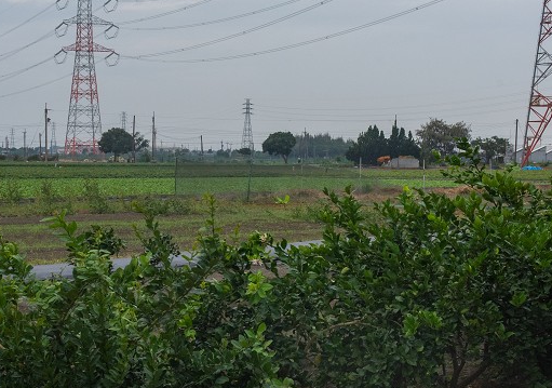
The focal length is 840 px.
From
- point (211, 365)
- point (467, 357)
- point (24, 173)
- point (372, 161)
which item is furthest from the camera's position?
point (372, 161)

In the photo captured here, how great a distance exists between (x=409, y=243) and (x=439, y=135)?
63.0 metres

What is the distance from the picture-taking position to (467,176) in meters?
6.20

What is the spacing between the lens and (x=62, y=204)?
80.0ft

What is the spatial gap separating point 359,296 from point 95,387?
6.02 feet

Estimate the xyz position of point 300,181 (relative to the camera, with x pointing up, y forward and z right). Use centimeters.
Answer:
(45, 2963, 88)

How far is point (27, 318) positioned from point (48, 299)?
143 millimetres

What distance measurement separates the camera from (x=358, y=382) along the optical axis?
5.10 meters

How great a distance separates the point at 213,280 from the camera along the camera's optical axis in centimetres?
589

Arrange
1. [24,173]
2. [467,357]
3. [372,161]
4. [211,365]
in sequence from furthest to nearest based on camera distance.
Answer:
[372,161] > [24,173] > [467,357] > [211,365]

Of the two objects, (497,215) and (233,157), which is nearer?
(497,215)

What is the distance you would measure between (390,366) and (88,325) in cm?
184

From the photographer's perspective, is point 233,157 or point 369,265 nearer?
point 369,265

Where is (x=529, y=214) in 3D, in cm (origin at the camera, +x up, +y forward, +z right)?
(-15, 602, 183)

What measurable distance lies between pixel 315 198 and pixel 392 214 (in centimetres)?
2156

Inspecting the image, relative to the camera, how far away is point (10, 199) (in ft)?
80.8

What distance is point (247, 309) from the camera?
17.7 feet

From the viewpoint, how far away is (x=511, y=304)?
539 centimetres

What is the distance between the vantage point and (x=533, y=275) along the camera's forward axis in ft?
17.9

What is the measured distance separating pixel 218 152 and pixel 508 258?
59995 millimetres

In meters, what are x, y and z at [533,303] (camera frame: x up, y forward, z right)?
(-0.72, 5.47, 1.69)

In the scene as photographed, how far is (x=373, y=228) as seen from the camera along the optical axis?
18.9ft

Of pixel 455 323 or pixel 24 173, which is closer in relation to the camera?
pixel 455 323
